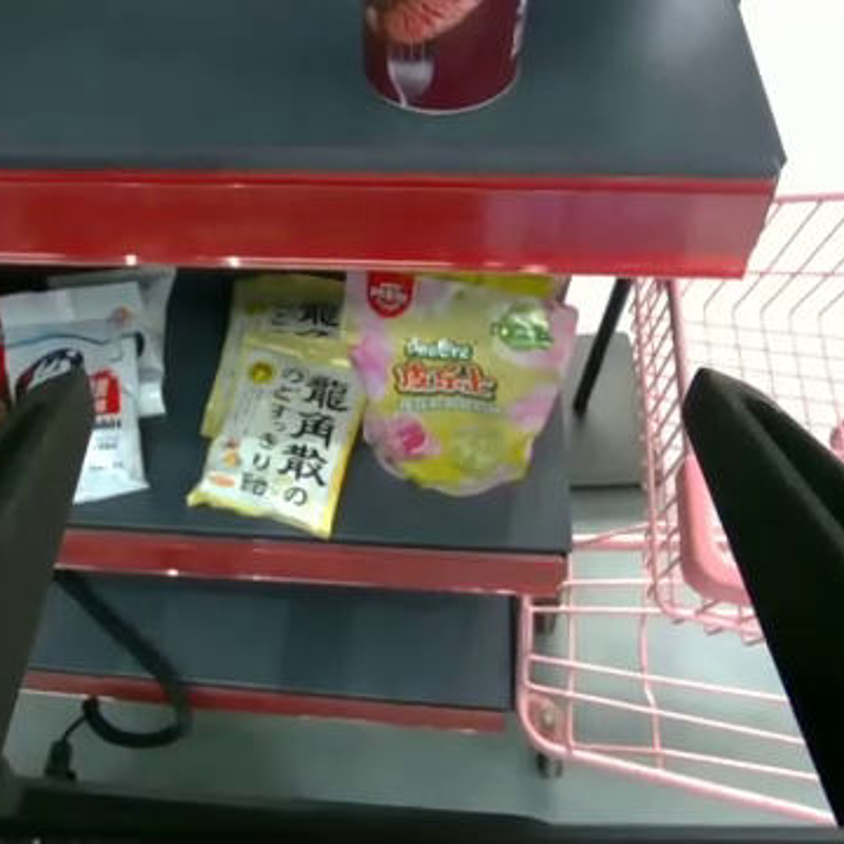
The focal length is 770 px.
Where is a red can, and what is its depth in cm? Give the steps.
Position in the image: (439, 43)
Opposite edges: (364, 57), (519, 57)
Span in pixels = 519 − 364 = 155 px
Physical span ≈ 6.0 cm
Depth = focal length × physical span / span in pixels = 770 × 6.0 / 155 = 29.8 cm
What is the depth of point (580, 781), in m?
1.020
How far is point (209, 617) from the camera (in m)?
1.061
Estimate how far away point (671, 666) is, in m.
1.015
